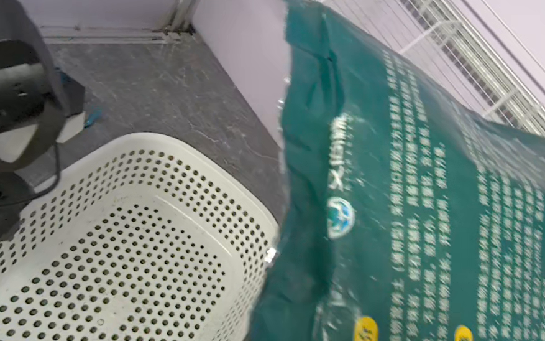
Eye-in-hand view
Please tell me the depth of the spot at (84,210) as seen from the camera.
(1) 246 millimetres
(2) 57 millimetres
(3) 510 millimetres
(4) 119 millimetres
3
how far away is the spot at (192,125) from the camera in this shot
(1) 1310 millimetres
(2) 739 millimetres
2
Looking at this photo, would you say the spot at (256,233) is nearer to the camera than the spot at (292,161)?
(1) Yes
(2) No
2
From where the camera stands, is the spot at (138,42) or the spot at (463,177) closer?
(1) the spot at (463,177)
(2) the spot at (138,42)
1
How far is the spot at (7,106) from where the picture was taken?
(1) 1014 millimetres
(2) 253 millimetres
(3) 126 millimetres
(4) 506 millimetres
2
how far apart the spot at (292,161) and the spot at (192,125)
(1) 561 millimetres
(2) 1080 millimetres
1
